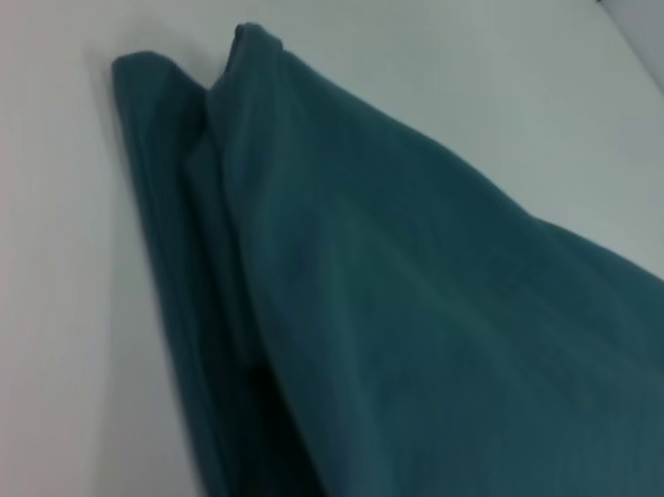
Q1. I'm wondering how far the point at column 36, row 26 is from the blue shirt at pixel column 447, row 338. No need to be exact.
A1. 19 cm.

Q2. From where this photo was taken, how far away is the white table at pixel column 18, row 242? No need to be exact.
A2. 23 cm.

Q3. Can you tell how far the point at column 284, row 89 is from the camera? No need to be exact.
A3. 34 cm.

